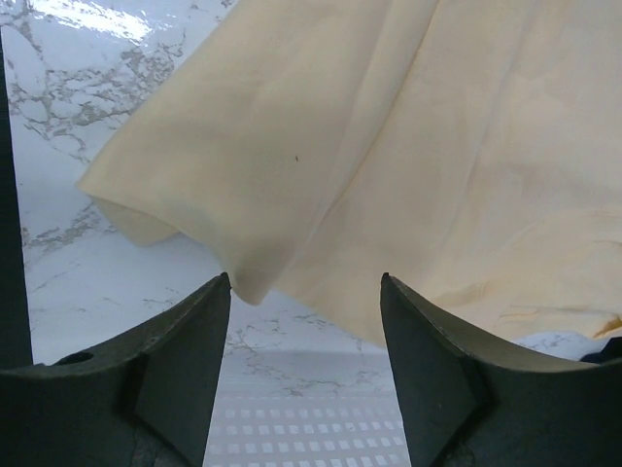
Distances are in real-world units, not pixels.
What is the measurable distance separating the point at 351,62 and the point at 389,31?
0.79 inches

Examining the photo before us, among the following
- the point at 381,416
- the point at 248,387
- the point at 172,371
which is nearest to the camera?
the point at 172,371

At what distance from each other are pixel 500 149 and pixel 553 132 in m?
0.032

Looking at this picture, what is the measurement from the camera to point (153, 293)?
211 millimetres

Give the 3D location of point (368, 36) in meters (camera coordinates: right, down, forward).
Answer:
(0.025, -0.084, 0.161)

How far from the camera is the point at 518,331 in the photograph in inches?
12.05

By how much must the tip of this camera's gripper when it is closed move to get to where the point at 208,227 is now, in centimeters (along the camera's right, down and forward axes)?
(-4.7, -2.4, 3.3)

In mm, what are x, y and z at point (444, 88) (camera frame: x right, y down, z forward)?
(64, -70, 180)

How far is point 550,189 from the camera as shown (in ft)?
0.751

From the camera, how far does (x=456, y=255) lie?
243 mm

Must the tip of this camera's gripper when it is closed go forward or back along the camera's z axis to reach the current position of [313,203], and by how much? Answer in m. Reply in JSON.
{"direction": "forward", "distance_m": 0.040}

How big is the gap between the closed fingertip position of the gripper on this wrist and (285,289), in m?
0.082

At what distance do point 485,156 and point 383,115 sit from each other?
67 mm

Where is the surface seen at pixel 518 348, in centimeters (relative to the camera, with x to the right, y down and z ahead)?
(4.5, 2.5, 8.1)

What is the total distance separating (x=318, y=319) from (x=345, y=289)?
0.029 m

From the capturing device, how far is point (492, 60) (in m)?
0.177

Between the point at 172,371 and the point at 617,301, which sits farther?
the point at 617,301

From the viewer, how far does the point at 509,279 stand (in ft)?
0.880

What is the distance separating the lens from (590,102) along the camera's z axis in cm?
20.1

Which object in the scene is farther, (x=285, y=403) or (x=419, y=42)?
(x=285, y=403)

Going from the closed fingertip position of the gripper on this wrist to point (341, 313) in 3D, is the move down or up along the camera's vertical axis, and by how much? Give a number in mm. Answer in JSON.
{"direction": "down", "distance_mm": 31}

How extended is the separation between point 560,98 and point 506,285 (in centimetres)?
13.1

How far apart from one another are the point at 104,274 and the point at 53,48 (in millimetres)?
108

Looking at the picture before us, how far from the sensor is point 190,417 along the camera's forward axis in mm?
100

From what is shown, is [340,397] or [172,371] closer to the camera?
[172,371]

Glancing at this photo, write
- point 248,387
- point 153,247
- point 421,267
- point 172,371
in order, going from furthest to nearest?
1. point 248,387
2. point 421,267
3. point 153,247
4. point 172,371

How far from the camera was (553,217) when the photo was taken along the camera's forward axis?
0.796 feet
